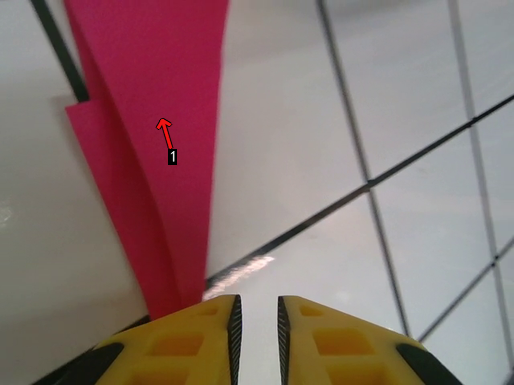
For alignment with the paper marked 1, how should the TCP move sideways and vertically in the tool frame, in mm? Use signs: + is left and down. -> [+31, -49]
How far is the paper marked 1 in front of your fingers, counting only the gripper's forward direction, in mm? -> 31
